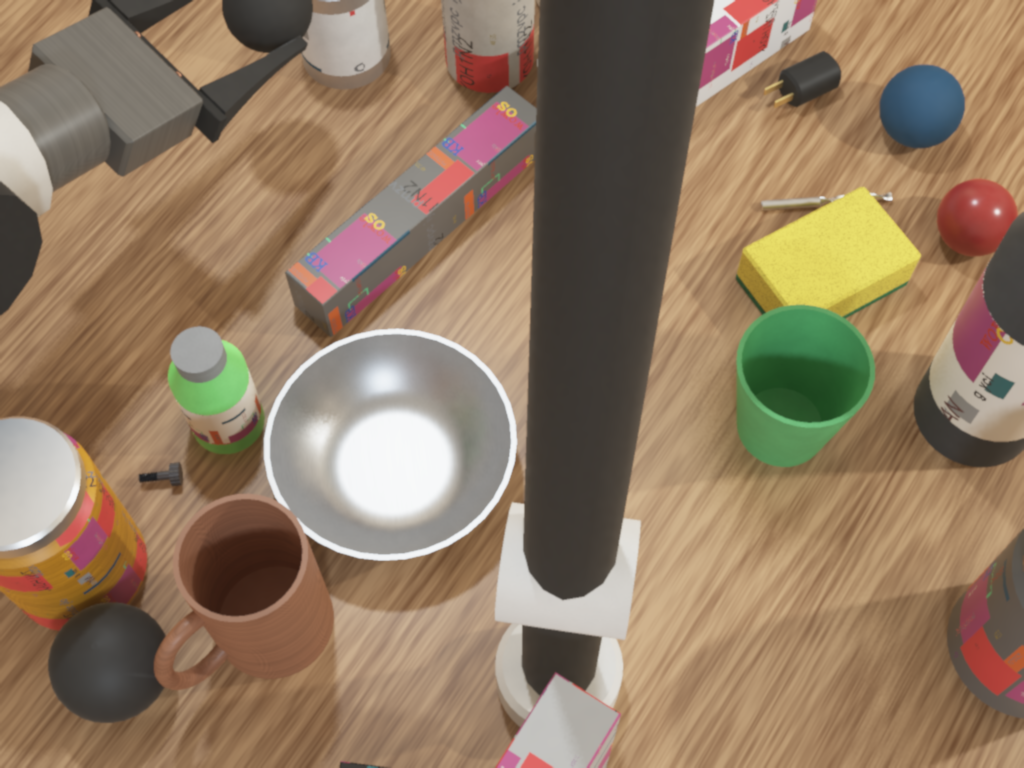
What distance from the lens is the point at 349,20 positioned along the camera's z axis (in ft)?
3.108

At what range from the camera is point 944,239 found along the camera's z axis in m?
0.931

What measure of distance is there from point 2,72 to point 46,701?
46.7 cm

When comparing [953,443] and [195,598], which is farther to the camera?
[953,443]

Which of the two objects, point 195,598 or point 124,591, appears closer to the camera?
point 195,598

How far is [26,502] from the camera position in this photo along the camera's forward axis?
722mm

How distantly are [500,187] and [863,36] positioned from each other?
0.296 metres

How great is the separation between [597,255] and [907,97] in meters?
0.618

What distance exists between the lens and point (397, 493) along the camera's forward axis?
0.868 meters

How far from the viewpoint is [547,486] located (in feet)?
1.747

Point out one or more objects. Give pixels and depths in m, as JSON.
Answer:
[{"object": "ball", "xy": [106, 662], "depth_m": 0.761}]

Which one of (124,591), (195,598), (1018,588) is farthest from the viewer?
(124,591)

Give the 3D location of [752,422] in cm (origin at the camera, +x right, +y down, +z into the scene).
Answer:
(14.2, 2.3, 83.3)

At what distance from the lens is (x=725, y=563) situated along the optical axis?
0.852m

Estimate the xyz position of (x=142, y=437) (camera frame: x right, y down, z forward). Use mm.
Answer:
(-234, 34, 890)

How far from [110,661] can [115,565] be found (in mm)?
58

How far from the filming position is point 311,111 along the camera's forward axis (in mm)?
1002

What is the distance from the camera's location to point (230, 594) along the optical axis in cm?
84.0
